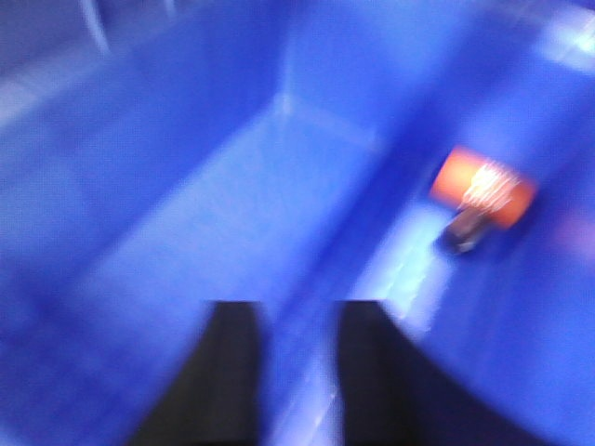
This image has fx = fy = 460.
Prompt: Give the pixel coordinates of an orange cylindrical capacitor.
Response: (x=484, y=193)

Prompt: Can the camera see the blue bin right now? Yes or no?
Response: Yes

